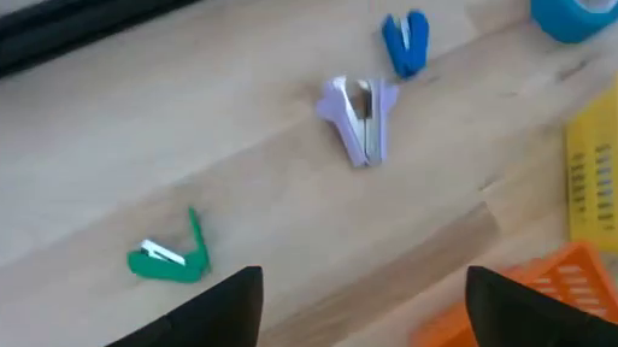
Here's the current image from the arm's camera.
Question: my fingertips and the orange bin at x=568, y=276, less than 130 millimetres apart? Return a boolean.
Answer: False

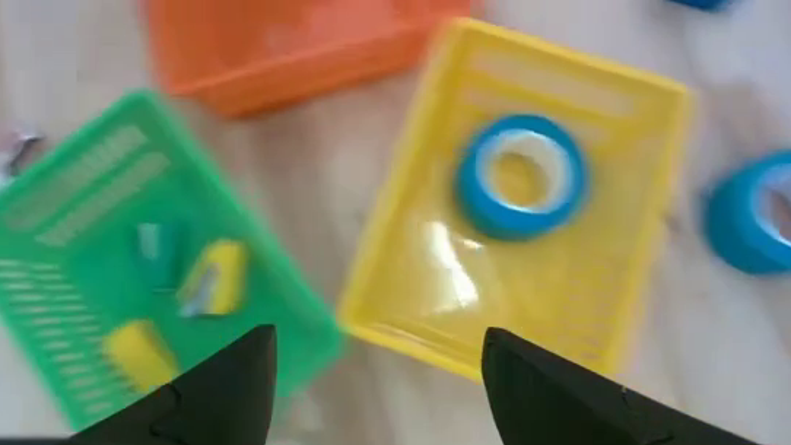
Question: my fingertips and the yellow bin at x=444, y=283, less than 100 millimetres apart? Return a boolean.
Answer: False

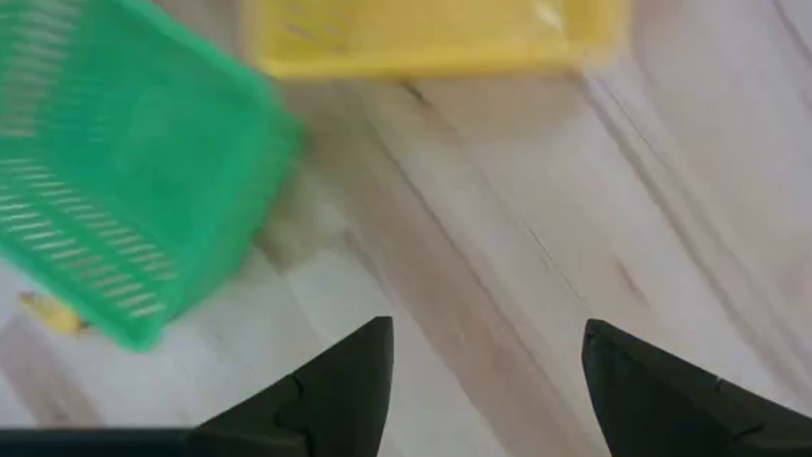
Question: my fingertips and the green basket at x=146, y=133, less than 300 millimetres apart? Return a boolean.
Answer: True

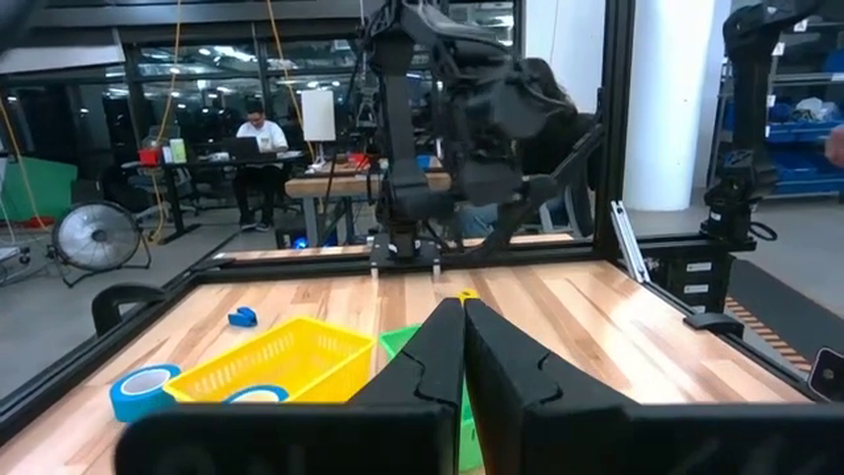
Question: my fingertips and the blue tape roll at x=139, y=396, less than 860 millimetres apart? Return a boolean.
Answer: True

